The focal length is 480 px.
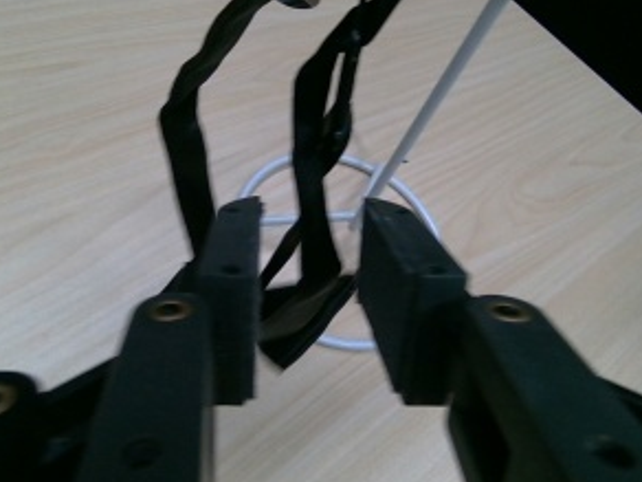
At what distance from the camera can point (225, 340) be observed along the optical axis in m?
0.081

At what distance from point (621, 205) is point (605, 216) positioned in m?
0.024

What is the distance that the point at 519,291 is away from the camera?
0.323 meters

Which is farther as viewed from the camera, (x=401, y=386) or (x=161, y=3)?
(x=161, y=3)

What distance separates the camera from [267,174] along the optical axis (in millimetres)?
306

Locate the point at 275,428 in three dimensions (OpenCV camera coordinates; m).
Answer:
(-0.022, 0.091, 0.231)

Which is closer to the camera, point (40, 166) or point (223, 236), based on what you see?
point (223, 236)

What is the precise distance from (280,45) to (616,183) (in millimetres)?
300

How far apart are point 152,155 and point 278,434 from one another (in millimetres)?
180

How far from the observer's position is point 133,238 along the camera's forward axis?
0.846ft

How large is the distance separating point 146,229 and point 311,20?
0.249 meters

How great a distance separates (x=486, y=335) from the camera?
0.071m

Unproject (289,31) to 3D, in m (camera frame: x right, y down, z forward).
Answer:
(-0.027, -0.172, 0.391)

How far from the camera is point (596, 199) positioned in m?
0.397

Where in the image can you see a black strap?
(315, 194)

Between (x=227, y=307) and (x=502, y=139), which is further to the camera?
(x=502, y=139)

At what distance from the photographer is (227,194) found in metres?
0.292

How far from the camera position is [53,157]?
0.879 feet
